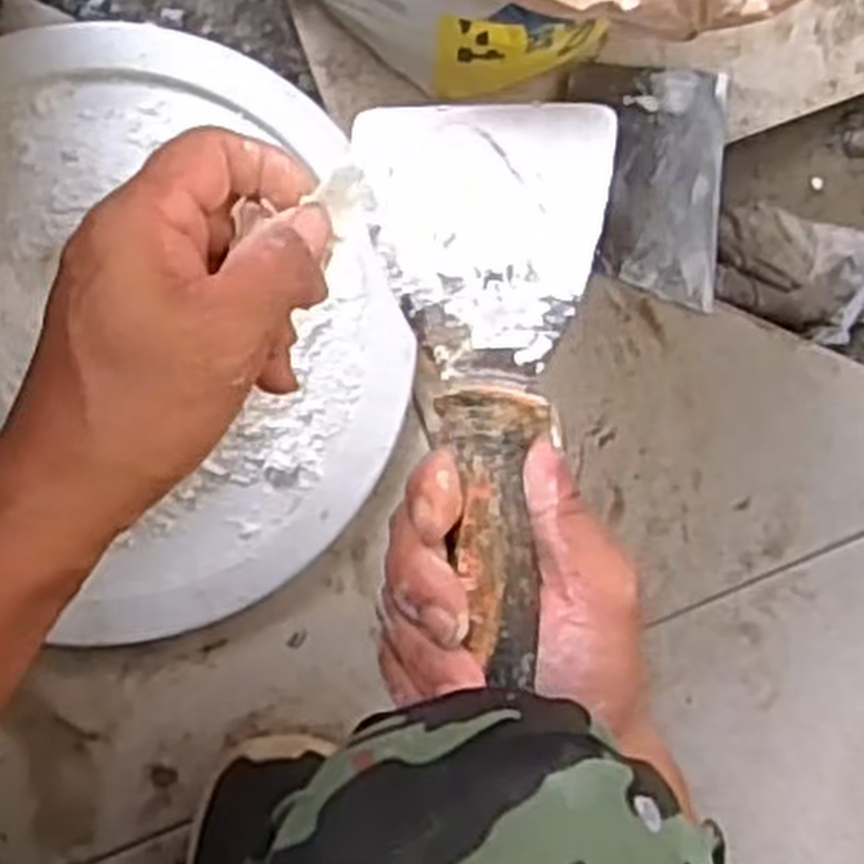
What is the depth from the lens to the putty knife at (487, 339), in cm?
39.7
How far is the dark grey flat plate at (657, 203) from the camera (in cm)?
65.7
